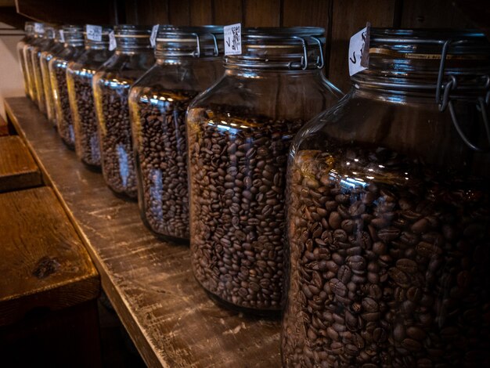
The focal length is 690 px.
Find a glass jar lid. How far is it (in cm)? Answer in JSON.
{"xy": [279, 48], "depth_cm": 65.1}
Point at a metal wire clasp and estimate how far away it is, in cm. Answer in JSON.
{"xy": [304, 55], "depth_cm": 64.6}
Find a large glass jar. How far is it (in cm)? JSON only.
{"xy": [250, 161], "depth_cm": 65.6}
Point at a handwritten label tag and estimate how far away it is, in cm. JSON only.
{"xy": [359, 51], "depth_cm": 55.5}
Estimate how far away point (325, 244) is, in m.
0.547
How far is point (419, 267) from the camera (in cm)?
50.8
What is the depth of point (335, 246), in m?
0.539
